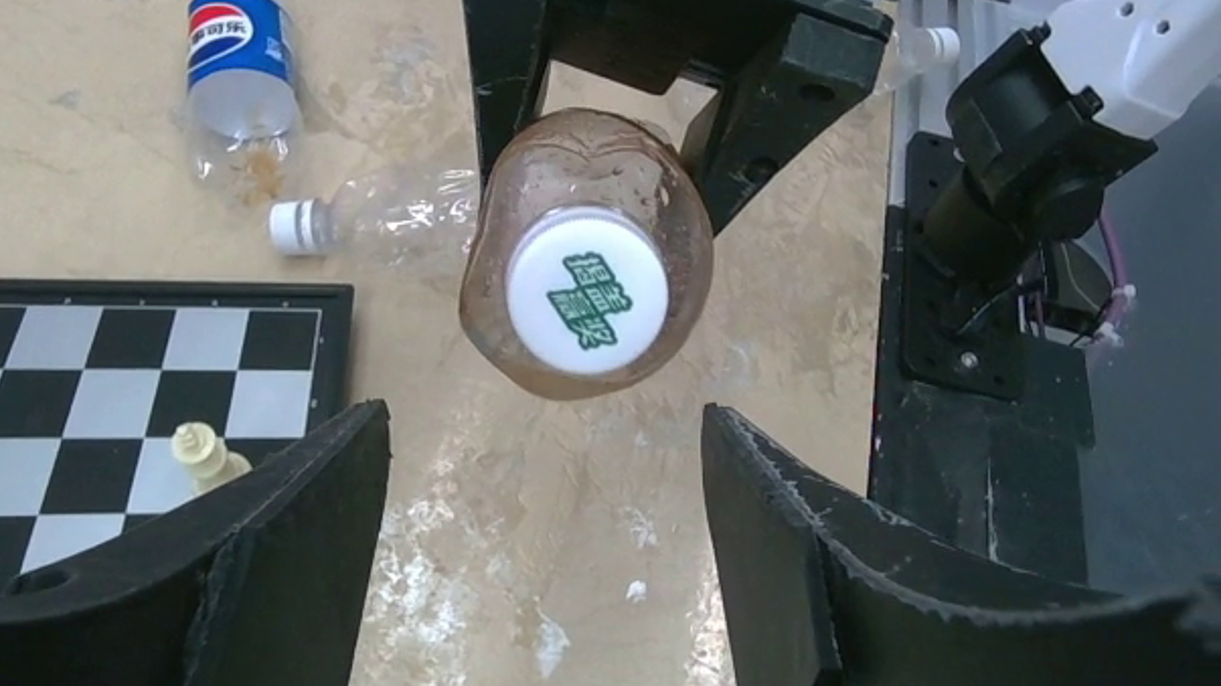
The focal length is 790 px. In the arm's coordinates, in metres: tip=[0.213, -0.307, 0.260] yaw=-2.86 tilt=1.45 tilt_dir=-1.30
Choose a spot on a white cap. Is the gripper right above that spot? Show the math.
White cap: at (584, 278)
Spot straight below the gripper: (515, 663)
Gap right in the picture ≈ 0.005 m
Gap up in the picture ≈ 0.018 m
Picture right, in the arm's axes = (cos(yaw), sin(yaw)) = (cos(-2.86), sin(-2.86)) = (-0.961, -0.278)
Picture up, in the arm's axes = (-sin(yaw), cos(yaw)) = (0.278, -0.961)
Move = gap right × picture right + gap up × picture up = 0.005 × (-0.961, -0.278) + 0.018 × (0.278, -0.961) = (0.000, -0.019) m
Goal = tip + move = (0.213, -0.307) + (0.000, -0.019) = (0.213, -0.326) m
Length of the move = √(0.000² + (-0.019)²) = 0.019 m
Lined up (within 0.02 m)? 0.019 < 0.02, so yes
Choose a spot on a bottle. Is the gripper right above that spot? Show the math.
Bottle: at (241, 122)
Spot straight below the gripper: (515, 663)
Gap right in the picture ≈ -0.169 m
Gap up in the picture ≈ 0.274 m
Picture right, in the arm's axes = (cos(yaw), sin(yaw)) = (cos(-2.86), sin(-2.86)) = (-0.961, -0.278)
Picture up, in the arm's axes = (-sin(yaw), cos(yaw)) = (0.278, -0.961)
Move = gap right × picture right + gap up × picture up = -0.169 × (-0.961, -0.278) + 0.274 × (0.278, -0.961) = (0.239, -0.216) m
Goal = tip + move = (0.213, -0.307) + (0.239, -0.216) = (0.452, -0.523) m
Length of the move = √(0.239² + (-0.216)²) = 0.322 m
Lined up (within 0.02 m)? 0.322 ≥ 0.02, so no
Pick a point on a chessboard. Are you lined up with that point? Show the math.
Chessboard: at (61, 385)
Spot straight below the gripper: (515, 663)
Gap right in the picture ≈ -0.219 m
Gap up in the picture ≈ 0.112 m
Picture right, in the arm's axes = (cos(yaw), sin(yaw)) = (cos(-2.86), sin(-2.86)) = (-0.961, -0.278)
Picture up, in the arm's axes = (-sin(yaw), cos(yaw)) = (0.278, -0.961)
Move = gap right × picture right + gap up × picture up = -0.219 × (-0.961, -0.278) + 0.112 × (0.278, -0.961) = (0.242, -0.047) m
Goal = tip + move = (0.213, -0.307) + (0.242, -0.047) = (0.455, -0.354) m
Length of the move = √(0.242² + (-0.047)²) = 0.247 m
Lined up (within 0.02 m)? 0.247 ≥ 0.02, so no
